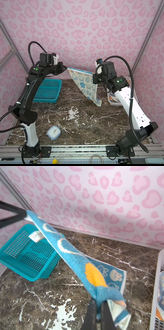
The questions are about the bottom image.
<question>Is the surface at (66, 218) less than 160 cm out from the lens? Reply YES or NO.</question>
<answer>YES</answer>
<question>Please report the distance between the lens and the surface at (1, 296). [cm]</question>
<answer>59.0 cm</answer>
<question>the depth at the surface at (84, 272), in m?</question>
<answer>0.105 m</answer>
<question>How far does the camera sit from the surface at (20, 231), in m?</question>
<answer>0.683 m</answer>
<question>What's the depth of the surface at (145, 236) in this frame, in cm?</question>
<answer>46.5 cm</answer>
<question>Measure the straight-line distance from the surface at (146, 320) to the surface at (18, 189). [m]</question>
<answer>0.969 m</answer>
